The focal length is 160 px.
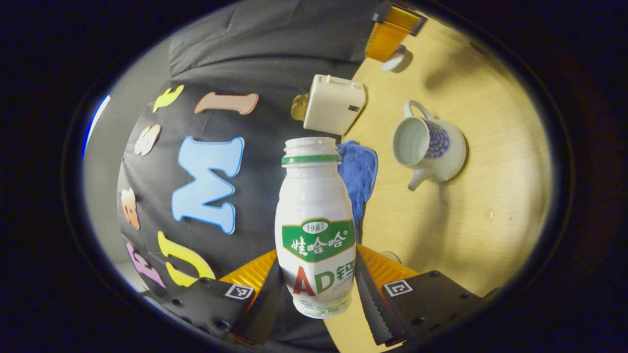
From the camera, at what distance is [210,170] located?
0.467 metres

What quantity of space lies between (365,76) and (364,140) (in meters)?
0.293

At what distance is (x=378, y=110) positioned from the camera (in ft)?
1.090

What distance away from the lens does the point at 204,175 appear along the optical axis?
0.459 m

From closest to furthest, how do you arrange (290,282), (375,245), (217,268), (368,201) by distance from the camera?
(290,282), (375,245), (368,201), (217,268)

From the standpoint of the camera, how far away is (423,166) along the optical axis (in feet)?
0.407

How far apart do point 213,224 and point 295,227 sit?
50.1 centimetres

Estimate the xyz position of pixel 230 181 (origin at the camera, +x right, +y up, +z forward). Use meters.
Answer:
(-0.284, -0.013, 0.475)

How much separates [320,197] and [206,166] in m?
0.551

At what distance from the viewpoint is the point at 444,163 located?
0.115 metres

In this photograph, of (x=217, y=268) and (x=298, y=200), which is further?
(x=217, y=268)

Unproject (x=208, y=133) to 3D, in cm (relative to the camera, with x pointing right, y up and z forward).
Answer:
(-43.0, 20.7, 50.3)

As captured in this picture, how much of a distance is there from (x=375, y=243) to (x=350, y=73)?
2.796 ft

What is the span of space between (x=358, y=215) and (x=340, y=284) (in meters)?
0.271

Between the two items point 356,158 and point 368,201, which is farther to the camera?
point 356,158

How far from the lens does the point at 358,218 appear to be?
339 mm

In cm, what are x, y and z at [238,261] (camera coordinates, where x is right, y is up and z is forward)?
(-26.0, -32.4, 41.7)

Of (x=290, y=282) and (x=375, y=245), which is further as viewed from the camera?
(x=375, y=245)

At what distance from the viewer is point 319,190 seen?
89mm

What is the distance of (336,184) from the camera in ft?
0.310

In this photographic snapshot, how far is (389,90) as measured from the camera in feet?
0.902

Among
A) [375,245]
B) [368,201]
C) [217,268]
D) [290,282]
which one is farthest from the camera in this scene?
[217,268]

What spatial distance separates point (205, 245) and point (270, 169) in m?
0.401
